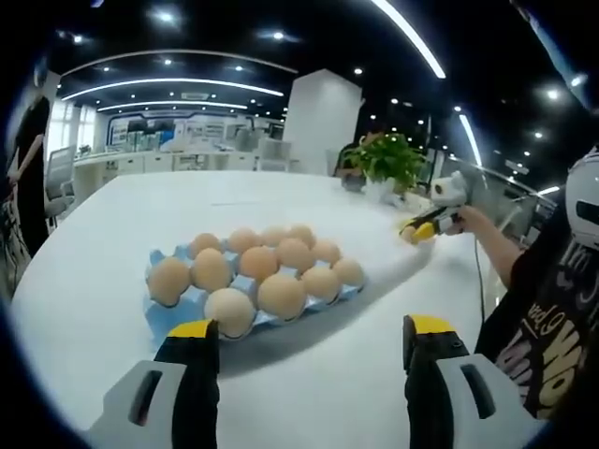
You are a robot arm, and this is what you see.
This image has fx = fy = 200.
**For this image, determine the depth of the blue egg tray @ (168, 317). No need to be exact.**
The blue egg tray @ (168, 317) sits 12 centimeters from the camera.

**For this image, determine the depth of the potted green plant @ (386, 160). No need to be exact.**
The potted green plant @ (386, 160) sits 78 centimeters from the camera.

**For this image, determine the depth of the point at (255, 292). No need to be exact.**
The point at (255, 292) sits 17 centimeters from the camera.

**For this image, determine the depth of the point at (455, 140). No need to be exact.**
The point at (455, 140) sits 340 centimeters from the camera.

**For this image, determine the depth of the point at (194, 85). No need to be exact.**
The point at (194, 85) sits 344 centimeters from the camera.

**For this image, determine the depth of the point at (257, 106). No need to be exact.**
The point at (257, 106) sits 436 centimeters from the camera.

